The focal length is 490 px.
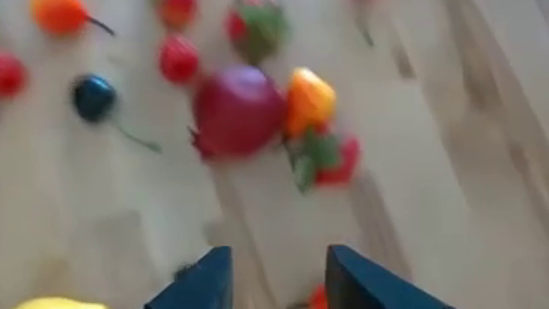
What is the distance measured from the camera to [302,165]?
0.257 m

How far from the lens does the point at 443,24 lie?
0.305 metres

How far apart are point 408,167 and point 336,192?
4.4cm

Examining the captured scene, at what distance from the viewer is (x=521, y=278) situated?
0.273 m

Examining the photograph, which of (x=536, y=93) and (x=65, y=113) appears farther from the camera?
(x=536, y=93)

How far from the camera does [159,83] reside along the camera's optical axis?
282mm

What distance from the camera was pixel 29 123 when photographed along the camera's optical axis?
0.885ft

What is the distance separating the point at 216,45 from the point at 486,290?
204mm

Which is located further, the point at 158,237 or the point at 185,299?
the point at 158,237

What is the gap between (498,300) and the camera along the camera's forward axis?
0.269 meters

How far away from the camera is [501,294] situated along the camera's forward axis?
270mm

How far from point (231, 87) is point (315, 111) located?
0.047 m

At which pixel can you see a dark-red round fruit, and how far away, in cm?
[237,111], 24.1 cm

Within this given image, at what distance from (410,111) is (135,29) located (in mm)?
166

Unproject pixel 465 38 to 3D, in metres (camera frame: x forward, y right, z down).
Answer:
(0.304, 0.113, -0.068)

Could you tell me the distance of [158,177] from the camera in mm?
269

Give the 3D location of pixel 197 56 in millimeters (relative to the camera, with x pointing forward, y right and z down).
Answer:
(276, -44, -54)

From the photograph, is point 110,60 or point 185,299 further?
point 110,60
